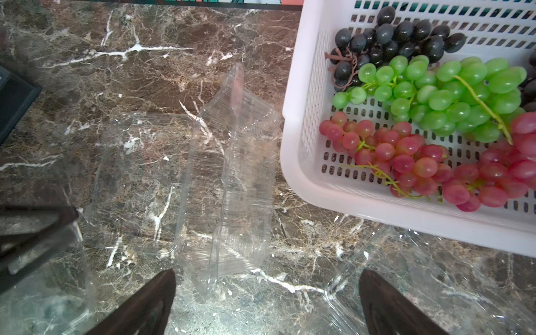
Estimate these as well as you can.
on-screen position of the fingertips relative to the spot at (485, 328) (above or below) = Above.
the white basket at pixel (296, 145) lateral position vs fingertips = 2.4 centimeters right.
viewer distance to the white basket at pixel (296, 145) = 15.0 centimeters.
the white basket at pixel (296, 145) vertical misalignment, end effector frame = 3.9 centimeters up.
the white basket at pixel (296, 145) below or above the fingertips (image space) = Above.
